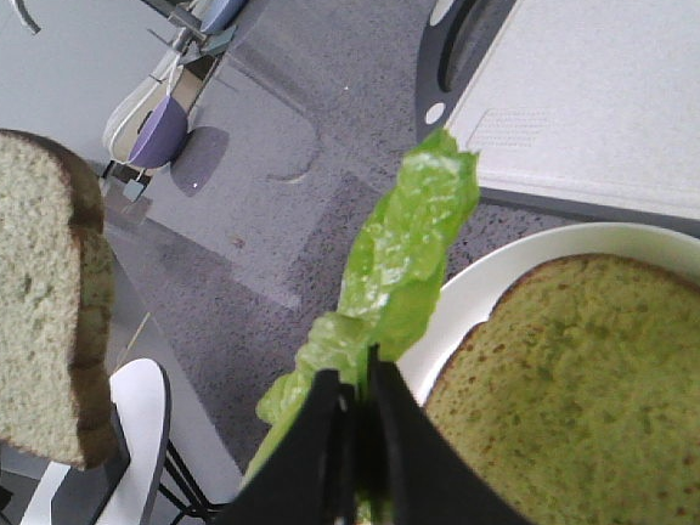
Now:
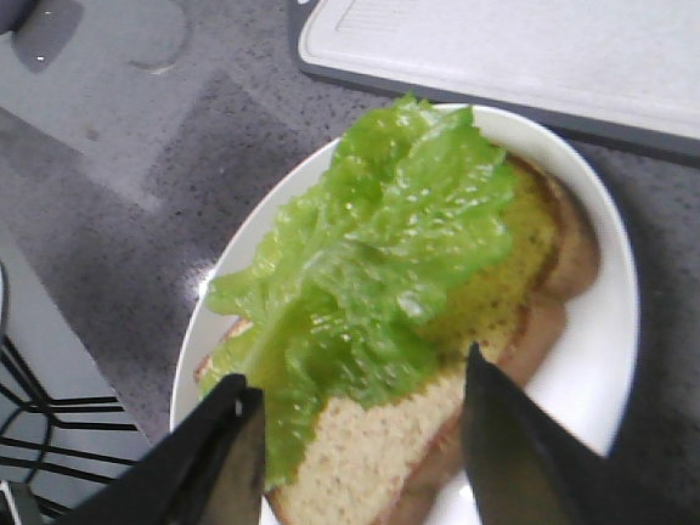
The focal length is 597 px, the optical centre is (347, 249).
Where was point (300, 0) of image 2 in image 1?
[428, 120]
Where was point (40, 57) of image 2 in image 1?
[194, 183]
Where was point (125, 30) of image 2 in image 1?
[267, 156]
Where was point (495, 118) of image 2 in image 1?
[655, 237]
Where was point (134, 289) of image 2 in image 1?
hidden
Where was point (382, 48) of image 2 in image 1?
[516, 162]
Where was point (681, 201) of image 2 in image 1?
out of view
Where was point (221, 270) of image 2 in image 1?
hidden
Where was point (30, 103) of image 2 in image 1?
[186, 225]
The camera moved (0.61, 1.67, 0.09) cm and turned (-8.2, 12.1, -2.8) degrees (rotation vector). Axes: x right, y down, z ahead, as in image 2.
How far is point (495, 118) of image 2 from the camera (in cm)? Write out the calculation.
Same point in image 1: (655, 237)
Lens distortion: small
With the camera's turn undone = (655, 237) rotated by (8.2, -12.1, 2.8) degrees = (514, 166)
Disparity in y = 166 - 118 = 48 px
Pixels from centre = 166 - 249 = -83 px
Depth = (focal length · move down - pixels from centre · move ahead) / disparity = (597 · 1.67 - (-83) · 0.09) / 48 = (996.99 - (-7.47)) / 48 = 1004.46 / 48 = 20.9 cm
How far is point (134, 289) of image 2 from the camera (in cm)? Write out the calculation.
Same point in image 1: hidden, so can't triangulate
Estimated depth ≈ 35.5 cm
